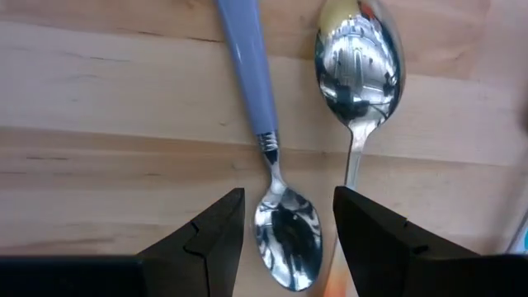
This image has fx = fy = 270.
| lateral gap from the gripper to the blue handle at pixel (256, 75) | left by 1.5 cm |
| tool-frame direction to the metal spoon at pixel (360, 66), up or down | up |
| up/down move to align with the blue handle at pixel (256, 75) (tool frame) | up by 4.6 cm |
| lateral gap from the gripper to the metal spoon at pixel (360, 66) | right by 3.0 cm |
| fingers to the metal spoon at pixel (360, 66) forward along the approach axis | 2.2 cm |
